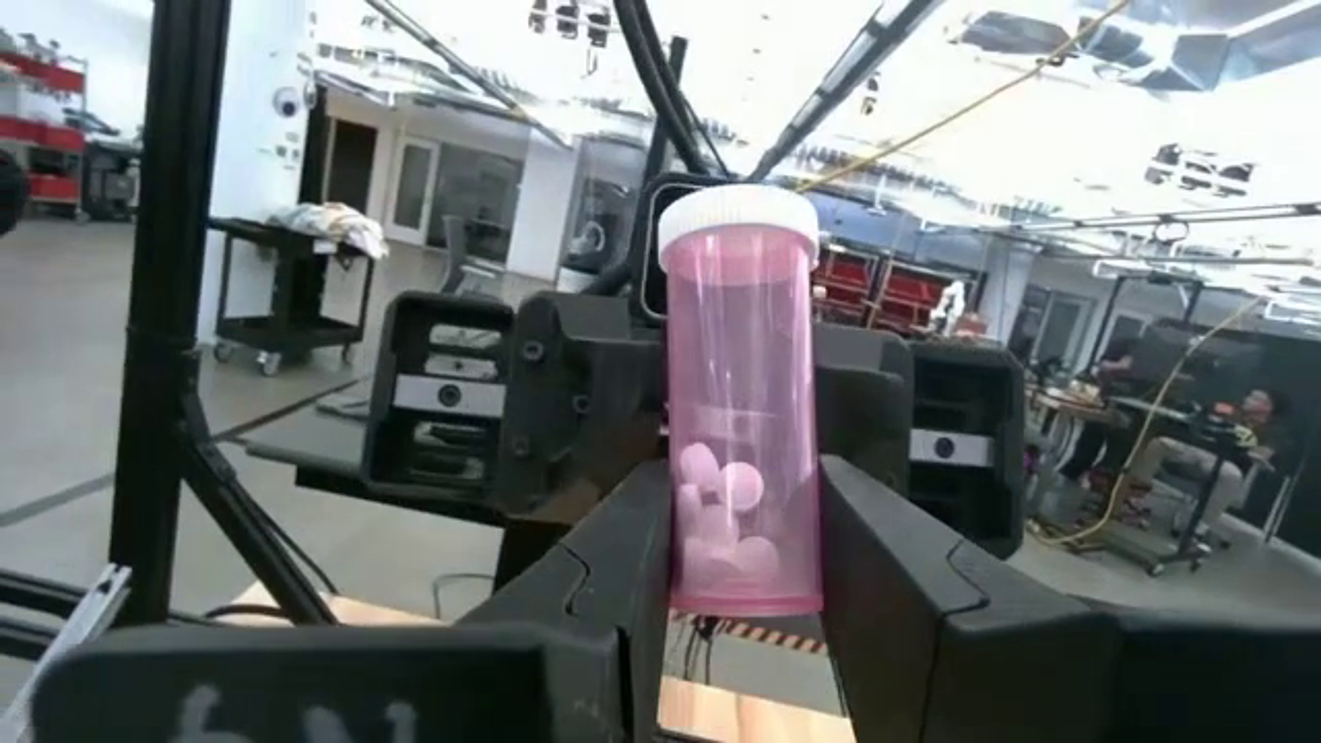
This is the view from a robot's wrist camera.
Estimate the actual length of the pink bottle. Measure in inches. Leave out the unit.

2.5

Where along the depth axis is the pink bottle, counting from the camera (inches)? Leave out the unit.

4.1

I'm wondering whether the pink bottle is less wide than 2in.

yes

